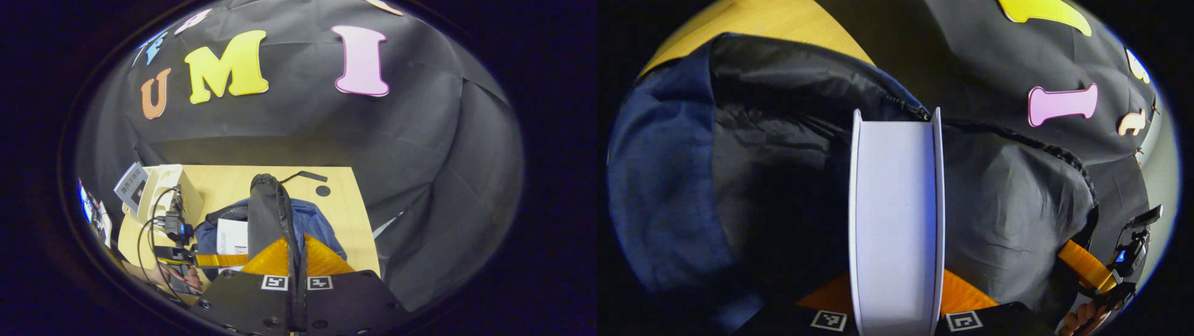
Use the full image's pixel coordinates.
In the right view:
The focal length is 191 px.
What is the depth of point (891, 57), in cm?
33.7
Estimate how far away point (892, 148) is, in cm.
8.5
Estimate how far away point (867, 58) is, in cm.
34.5
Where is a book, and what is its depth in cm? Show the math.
Location: (896, 236)
Edge pixels: (848, 242), (945, 242)
Size in pixels = 945 − 848 = 97 px
Real size ≈ 4.0 cm
Distance = focal length × real size / size in pixels = 191 × 4.0 / 97 = 7.9 cm
